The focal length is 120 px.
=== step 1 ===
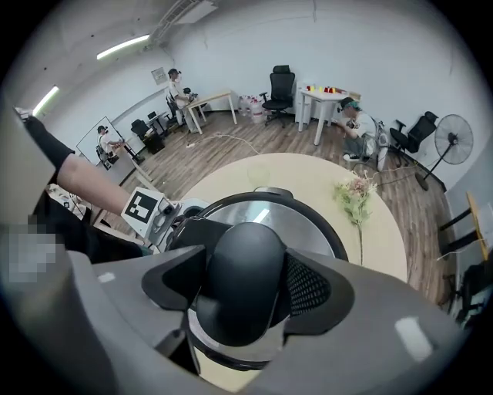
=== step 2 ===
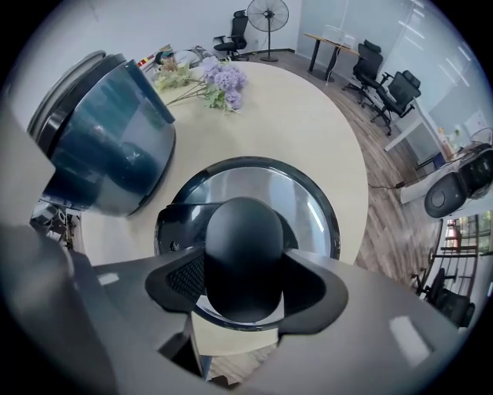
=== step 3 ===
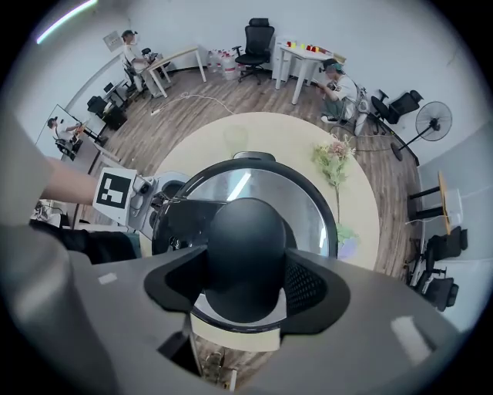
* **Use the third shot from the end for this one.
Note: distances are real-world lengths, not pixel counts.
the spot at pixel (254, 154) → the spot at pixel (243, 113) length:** 6.5 feet
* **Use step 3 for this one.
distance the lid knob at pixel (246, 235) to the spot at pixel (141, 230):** 0.7 feet
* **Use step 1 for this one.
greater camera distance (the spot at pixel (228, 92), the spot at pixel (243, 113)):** the spot at pixel (243, 113)
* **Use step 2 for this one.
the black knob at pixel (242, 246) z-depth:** 0.3 feet
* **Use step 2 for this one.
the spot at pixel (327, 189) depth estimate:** 0.6 feet
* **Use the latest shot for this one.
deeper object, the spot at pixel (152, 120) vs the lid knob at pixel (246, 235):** the spot at pixel (152, 120)
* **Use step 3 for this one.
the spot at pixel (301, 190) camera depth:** 0.5 feet
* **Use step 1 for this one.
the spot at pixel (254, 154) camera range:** 6.0 feet
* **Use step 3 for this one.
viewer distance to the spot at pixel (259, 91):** 5.4 feet
